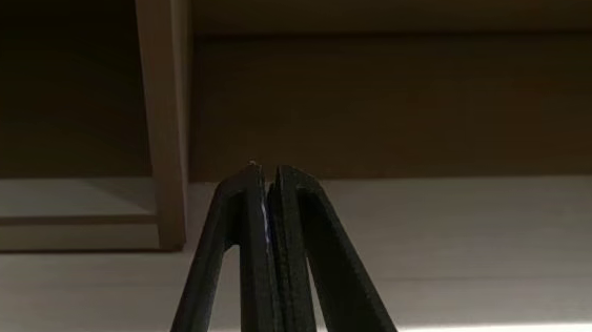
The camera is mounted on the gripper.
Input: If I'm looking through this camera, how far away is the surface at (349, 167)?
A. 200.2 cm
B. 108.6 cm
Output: B
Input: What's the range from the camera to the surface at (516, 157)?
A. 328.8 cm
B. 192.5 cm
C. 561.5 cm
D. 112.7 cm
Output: D
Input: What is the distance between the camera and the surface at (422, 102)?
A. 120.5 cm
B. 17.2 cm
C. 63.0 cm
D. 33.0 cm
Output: A
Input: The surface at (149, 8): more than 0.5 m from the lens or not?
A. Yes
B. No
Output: A
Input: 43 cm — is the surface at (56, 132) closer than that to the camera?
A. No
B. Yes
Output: A
